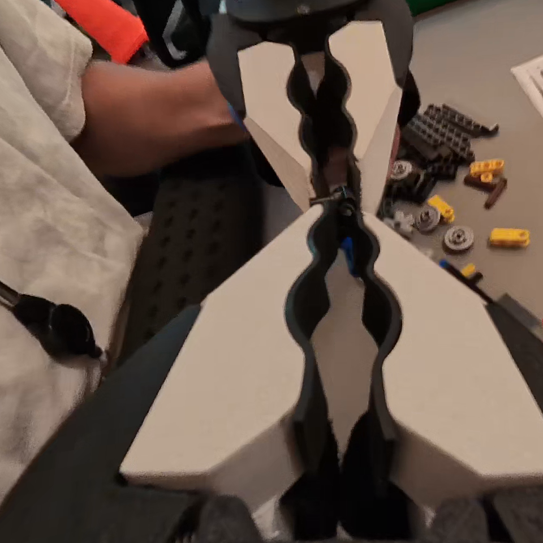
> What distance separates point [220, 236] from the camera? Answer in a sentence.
The camera sees point [220, 236] at a depth of 14.0 in.
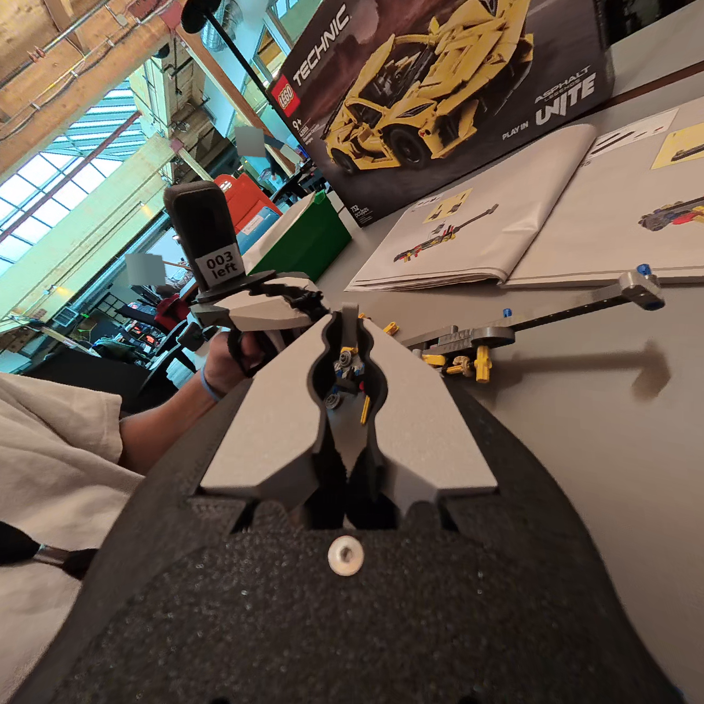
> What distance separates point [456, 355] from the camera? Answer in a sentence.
The camera sees point [456, 355] at a depth of 8.3 in.
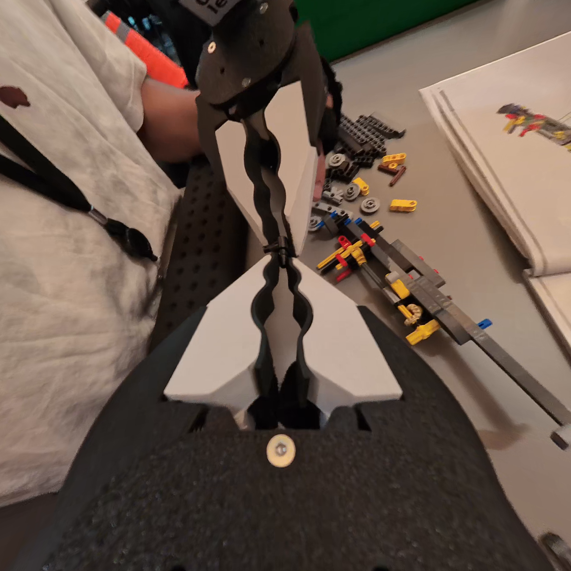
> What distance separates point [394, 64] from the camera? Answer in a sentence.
The camera sees point [394, 64] at a depth of 12.9 in.
